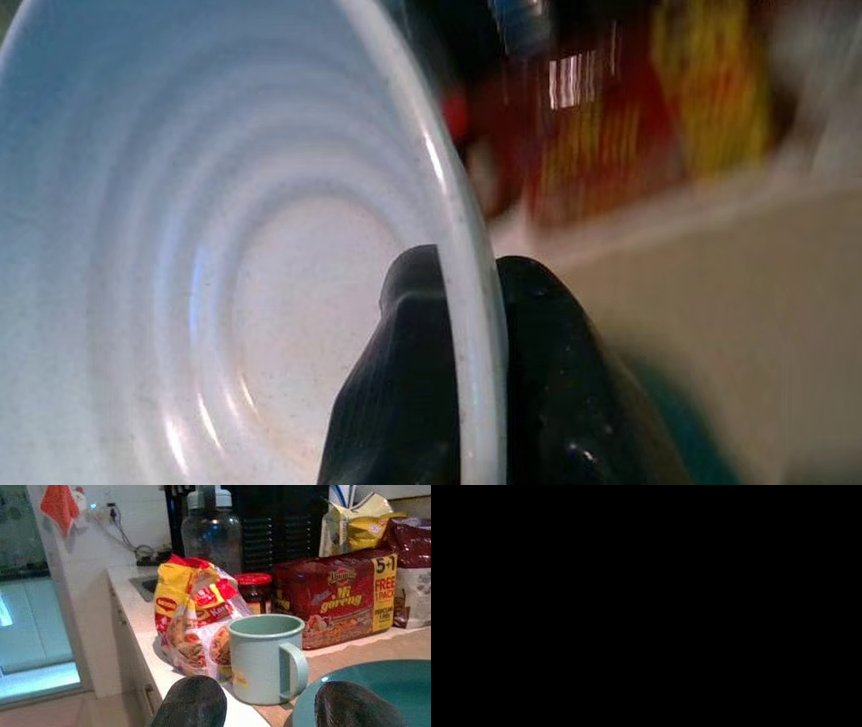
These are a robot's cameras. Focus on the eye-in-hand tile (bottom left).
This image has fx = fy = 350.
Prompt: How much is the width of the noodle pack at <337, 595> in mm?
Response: 121

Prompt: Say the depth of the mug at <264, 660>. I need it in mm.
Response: 339

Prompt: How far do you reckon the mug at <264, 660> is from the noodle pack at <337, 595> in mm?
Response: 202

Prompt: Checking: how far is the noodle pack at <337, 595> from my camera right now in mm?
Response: 484

